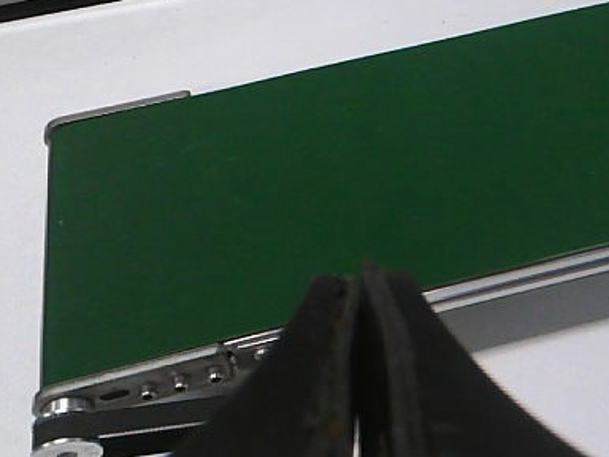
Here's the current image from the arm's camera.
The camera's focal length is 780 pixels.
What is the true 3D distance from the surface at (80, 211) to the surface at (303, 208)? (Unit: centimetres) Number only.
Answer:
11.0
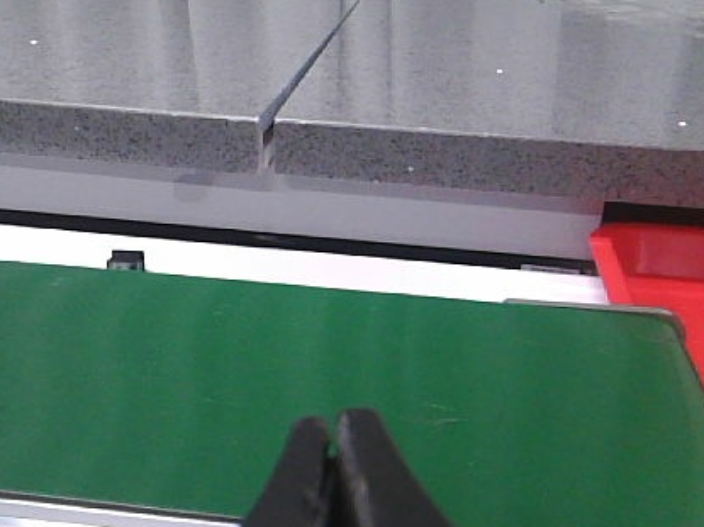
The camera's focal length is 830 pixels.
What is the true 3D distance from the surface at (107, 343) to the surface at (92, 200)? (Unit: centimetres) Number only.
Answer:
27.3
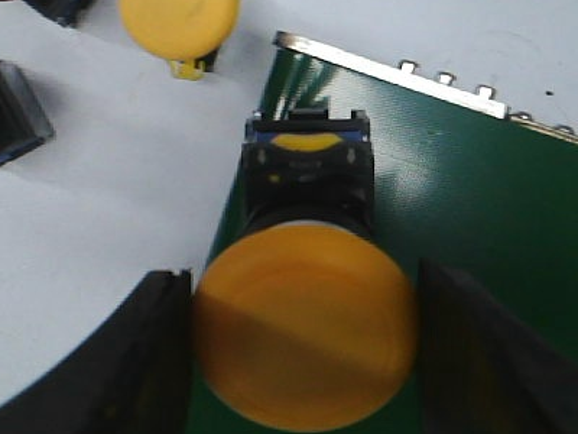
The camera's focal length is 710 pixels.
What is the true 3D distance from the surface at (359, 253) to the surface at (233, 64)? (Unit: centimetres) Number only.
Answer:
19.8
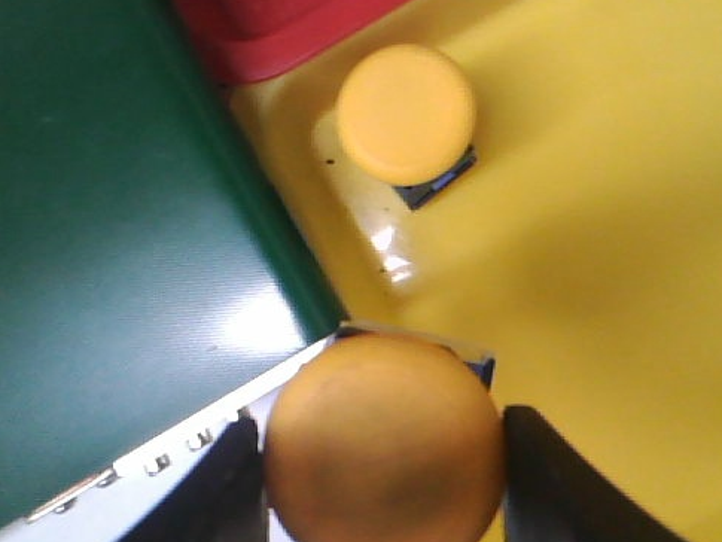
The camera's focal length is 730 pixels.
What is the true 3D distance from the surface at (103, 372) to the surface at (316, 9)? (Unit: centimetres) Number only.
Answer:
13.6
